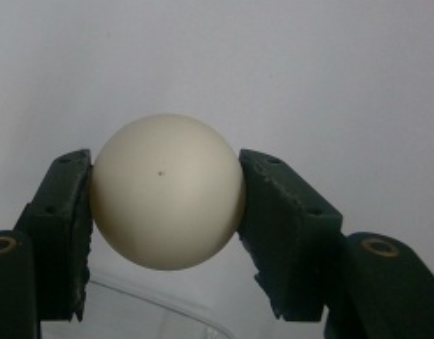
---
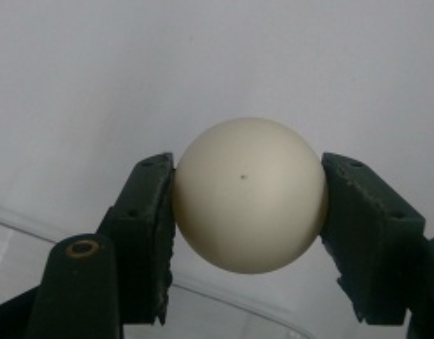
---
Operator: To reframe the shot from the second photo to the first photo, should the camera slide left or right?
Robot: right
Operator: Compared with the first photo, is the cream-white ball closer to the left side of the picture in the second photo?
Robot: no
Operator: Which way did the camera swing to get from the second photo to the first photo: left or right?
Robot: right
